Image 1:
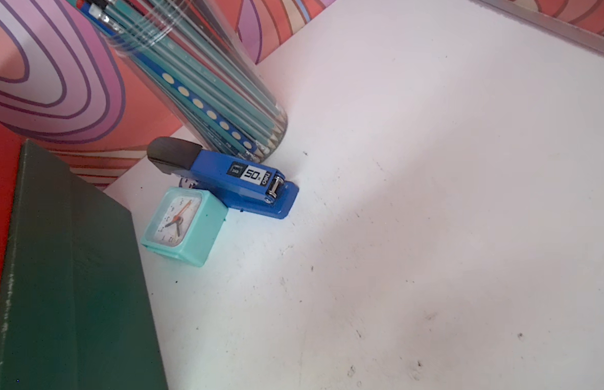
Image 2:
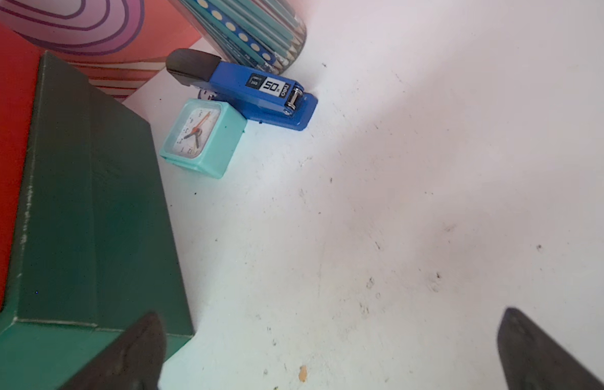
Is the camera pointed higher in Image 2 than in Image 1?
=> no
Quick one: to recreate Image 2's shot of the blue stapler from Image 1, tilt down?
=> yes
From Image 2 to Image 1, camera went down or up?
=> up
